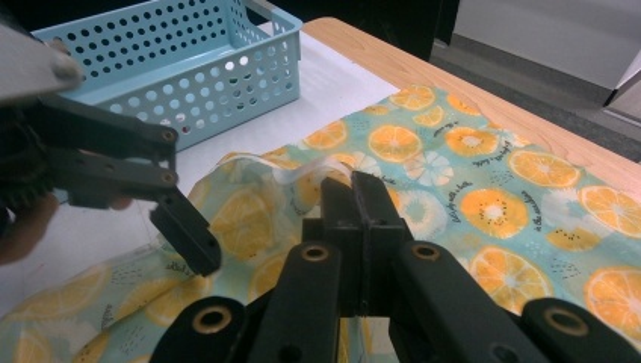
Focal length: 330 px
- What distance separates pixel [516, 262] from the camera? Roughly is fine.
- Roughly 22cm.
- What distance is pixel [520, 132] from the camera at? Roughly is fine.
- Looks like 35cm.
- Say the depth of pixel [377, 204]. Roughly is fine.
- Maybe 9cm.
- Report the depth value at pixel [89, 136]. Roughly is fine.
- It's 15cm away.
- is pixel [49, 200] more distant from the lens than pixel [591, 70]
- no
- pixel [413, 47] further than 100cm from cam
- yes
- What is the true 3D distance from pixel [89, 136] to pixel [516, 262]? Roughly is fine.
- It's about 26cm.
